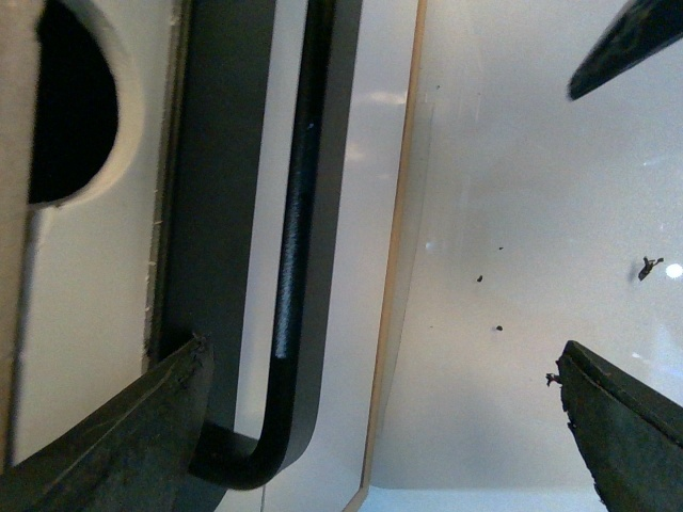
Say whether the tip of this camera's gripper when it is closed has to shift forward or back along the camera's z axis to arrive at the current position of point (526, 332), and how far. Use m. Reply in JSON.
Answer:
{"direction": "forward", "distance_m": 0.122}

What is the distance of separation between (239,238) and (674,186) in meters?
0.20

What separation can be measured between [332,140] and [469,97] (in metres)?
0.18

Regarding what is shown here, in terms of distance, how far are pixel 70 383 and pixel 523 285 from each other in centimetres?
20.7

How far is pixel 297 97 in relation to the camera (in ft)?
0.28

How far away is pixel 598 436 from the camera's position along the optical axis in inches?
3.35

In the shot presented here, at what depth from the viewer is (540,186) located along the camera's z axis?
222 mm

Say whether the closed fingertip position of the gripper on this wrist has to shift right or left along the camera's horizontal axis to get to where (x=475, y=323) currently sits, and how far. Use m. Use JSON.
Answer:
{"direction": "right", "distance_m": 0.065}

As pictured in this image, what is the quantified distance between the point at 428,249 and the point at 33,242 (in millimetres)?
203

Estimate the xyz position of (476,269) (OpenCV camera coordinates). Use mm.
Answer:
(75, 4, 235)

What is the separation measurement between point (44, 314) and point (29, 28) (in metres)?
0.05

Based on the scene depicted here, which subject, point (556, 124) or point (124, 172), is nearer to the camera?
point (124, 172)

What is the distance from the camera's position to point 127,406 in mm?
73

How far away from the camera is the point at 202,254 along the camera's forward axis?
3.88 inches

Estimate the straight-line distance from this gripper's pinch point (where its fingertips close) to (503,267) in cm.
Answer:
15.1

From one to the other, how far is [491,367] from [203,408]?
0.18 metres

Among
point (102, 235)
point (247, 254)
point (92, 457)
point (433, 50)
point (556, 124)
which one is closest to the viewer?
point (92, 457)

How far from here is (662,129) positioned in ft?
0.65

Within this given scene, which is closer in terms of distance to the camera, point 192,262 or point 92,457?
point 92,457

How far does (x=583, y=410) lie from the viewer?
0.09 meters

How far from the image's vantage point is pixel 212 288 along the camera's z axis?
4.02 inches

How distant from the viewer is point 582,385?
0.09 meters

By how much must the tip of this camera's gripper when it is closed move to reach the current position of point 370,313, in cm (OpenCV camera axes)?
(0.7, 0.6, 12.4)

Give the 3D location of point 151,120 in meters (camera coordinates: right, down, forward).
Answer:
(-0.040, -0.030, 0.089)

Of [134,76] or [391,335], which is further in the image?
[391,335]

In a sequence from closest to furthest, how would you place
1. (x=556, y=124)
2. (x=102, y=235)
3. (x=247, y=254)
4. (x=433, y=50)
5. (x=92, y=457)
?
(x=92, y=457), (x=102, y=235), (x=247, y=254), (x=556, y=124), (x=433, y=50)

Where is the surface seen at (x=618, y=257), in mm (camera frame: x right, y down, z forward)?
(135, -2, 206)
